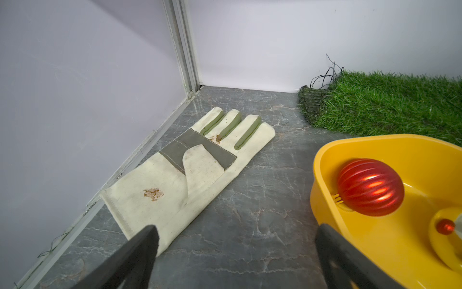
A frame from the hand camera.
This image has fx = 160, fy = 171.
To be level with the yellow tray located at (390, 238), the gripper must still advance 1.9 inches.
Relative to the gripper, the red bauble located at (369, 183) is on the right.
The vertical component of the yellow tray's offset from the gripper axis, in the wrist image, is 2.9 inches down.
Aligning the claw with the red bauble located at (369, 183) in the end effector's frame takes 5.5 inches right and 0.8 inches down.
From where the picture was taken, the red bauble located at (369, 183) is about 6.5 inches away.
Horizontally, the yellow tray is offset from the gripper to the right.
